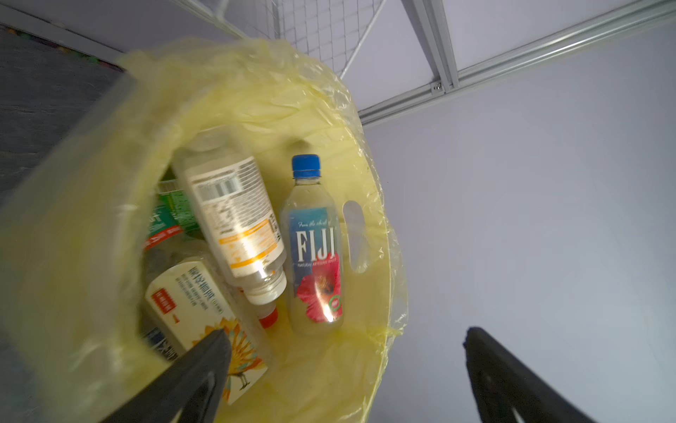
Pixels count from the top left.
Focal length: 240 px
[request] Would you say the bottle at (311, 225) is narrower than 110 mm?
[reply] Yes.
[request] State which way the red label at (167, 304) must move sideways for it to be horizontally centred in the photo.
[reply] Right.
[request] To bring the red label at (167, 304) to the bottle at (311, 225), is the motion to the right or to the left in the image?
[reply] Right.
[request] Which direction on screen, down or up, brings the red label at (167, 304) to the bottle at (311, 225)?
[reply] Up.
